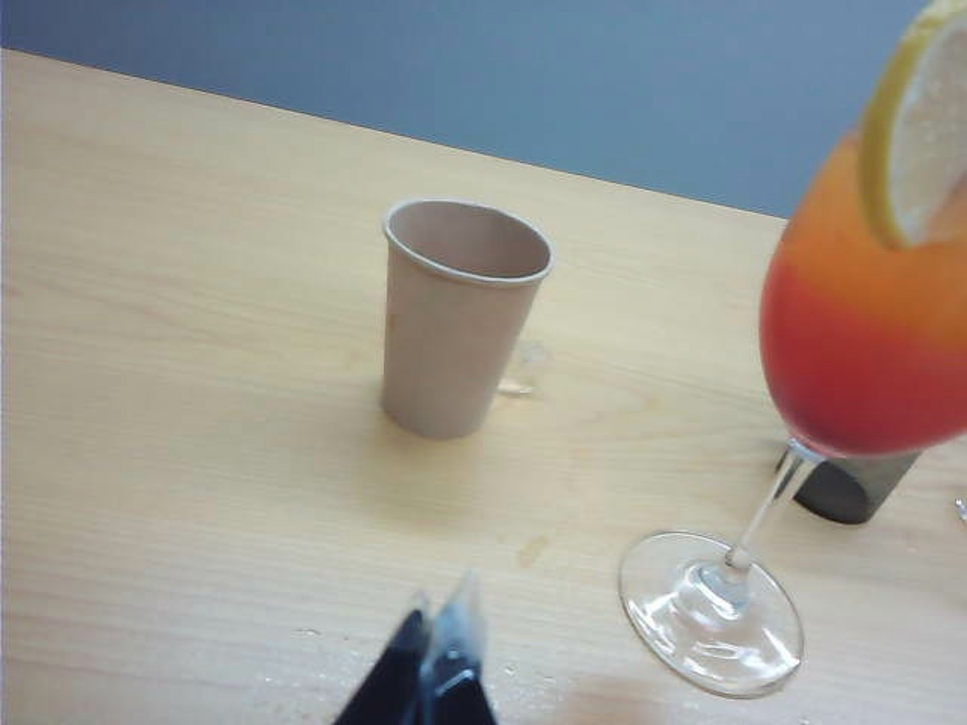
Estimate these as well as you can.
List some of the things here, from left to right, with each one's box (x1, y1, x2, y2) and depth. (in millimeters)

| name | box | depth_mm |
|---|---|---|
| beige paper cup | [381, 199, 553, 438] | 261 |
| cocktail glass | [619, 134, 967, 698] | 169 |
| black cup | [795, 452, 919, 524] | 326 |
| lemon slice | [860, 0, 967, 248] | 149 |

